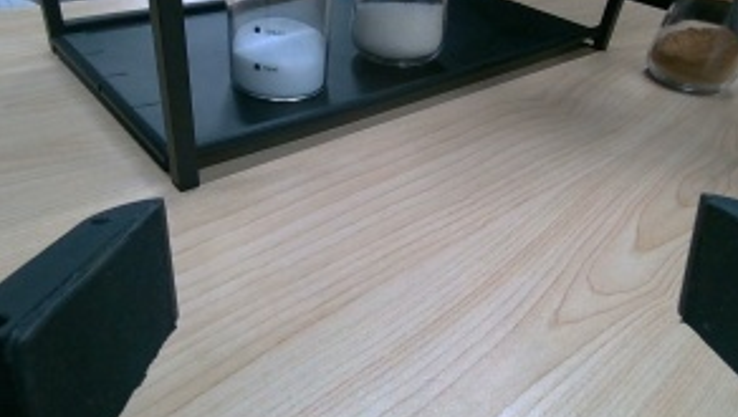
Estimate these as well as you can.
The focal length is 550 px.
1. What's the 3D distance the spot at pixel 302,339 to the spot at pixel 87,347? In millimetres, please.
148 mm
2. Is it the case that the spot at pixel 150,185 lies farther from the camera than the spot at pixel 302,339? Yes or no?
yes
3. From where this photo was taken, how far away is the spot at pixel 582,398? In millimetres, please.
204 mm
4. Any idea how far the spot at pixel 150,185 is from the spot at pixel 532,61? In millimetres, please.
325 mm
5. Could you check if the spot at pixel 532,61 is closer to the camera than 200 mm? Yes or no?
no
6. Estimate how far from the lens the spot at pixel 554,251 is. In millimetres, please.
268 mm
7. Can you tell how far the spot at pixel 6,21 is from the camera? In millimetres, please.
440 mm
